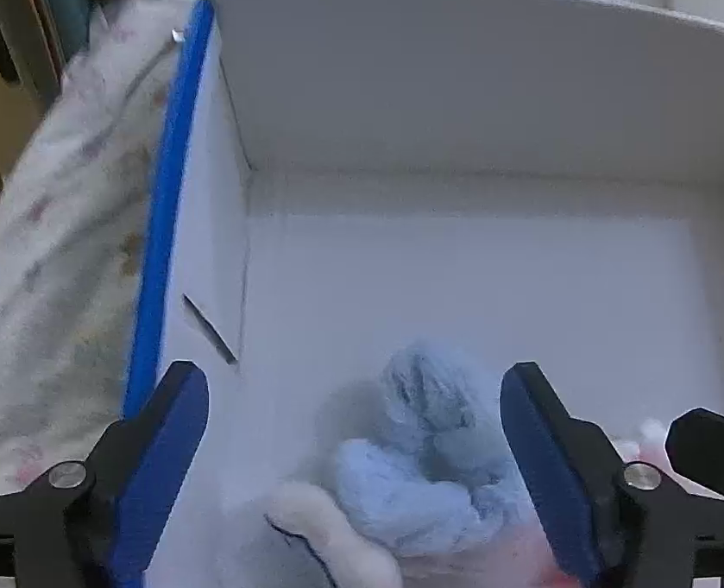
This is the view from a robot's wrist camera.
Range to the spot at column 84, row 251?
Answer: 11.1 in.
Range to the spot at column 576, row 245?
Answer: 10.7 in.
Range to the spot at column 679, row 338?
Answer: 10.0 in.
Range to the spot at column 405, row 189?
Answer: 11.1 in.
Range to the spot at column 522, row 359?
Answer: 9.8 in.
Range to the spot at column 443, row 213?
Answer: 10.9 in.
